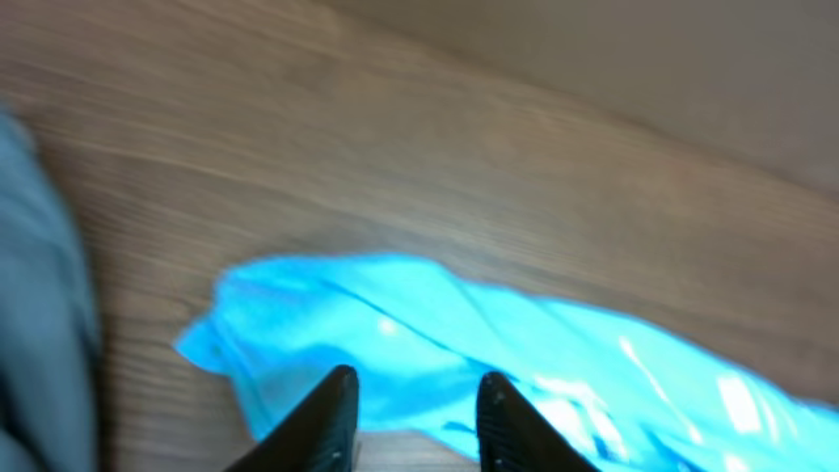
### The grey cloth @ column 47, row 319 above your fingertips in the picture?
yes

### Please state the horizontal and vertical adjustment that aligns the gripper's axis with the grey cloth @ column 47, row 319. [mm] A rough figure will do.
175 mm left, 49 mm down

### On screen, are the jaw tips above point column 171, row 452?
yes

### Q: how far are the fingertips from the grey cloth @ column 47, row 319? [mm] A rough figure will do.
202 mm

